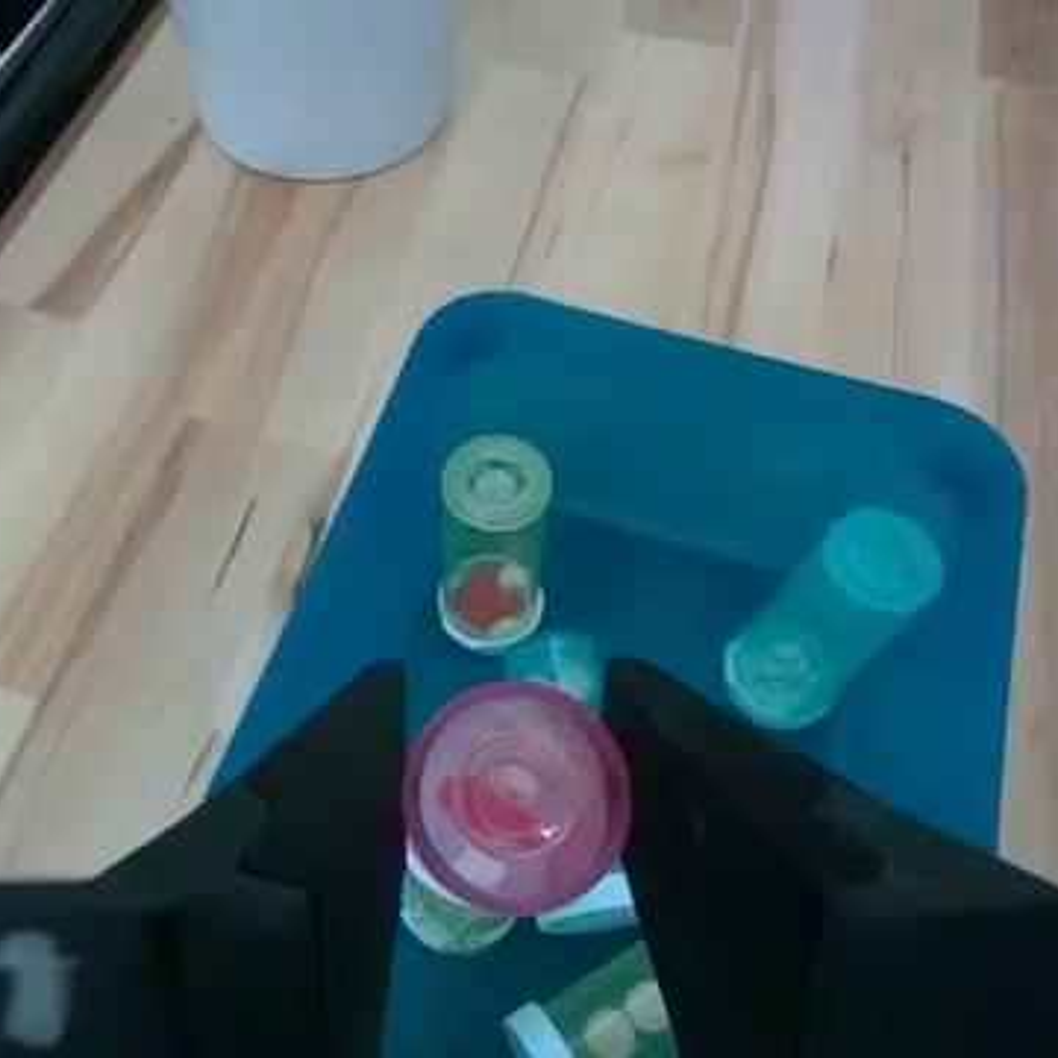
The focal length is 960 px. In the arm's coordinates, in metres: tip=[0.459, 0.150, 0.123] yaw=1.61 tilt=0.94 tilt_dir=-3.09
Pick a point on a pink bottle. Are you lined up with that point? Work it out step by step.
Pink bottle: pixel (518, 794)
Where the gripper would land, going straight down: (518, 704)
Gap right in the picture ~ -0.001 m
Gap up in the picture ~ -0.014 m
Picture right, in the arm's axes = (cos(yaw), sin(yaw)) = (cos(1.61), sin(1.61)) = (-0.039, 0.999)
Picture up, in the arm's axes = (-sin(yaw), cos(yaw)) = (-0.999, -0.039)
Move = gap right * picture right + gap up * picture up = -0.001 * (-0.039, 0.999) + (-0.014) * (-0.999, -0.039) = (0.014, 0.000) m
Target = tip + move = (0.459, 0.150) + (0.014, 0.000) = (0.473, 0.150) m
Length of the move = sqrt(0.014**2 + 0.000**2) = 0.014 m
Lined up (within 0.02 m)? 0.014 < 0.02, so yes
